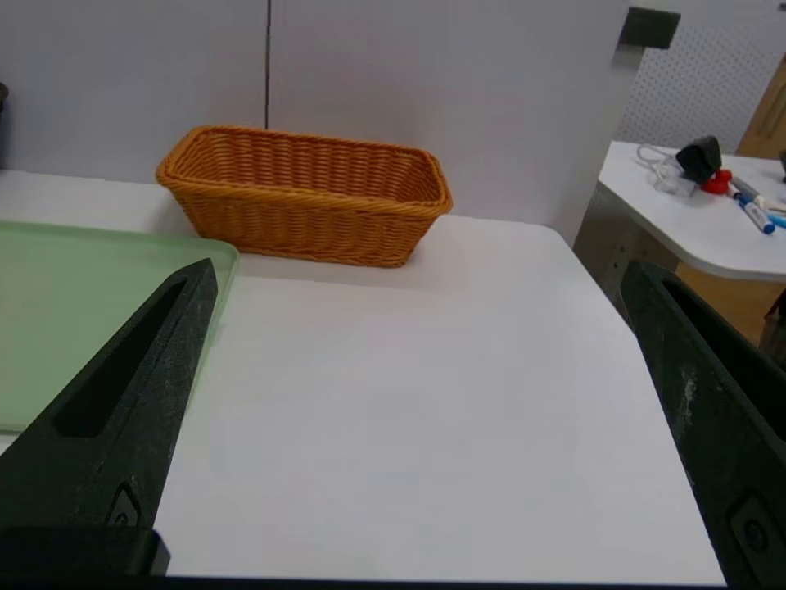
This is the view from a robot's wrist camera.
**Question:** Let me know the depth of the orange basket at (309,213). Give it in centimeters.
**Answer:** 52.3

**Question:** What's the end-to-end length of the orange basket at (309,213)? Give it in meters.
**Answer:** 0.275

